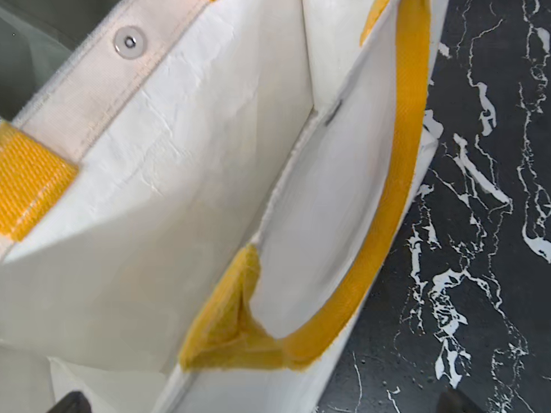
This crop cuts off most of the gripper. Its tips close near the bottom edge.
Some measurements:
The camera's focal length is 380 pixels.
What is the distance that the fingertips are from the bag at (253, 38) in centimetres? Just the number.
17.9
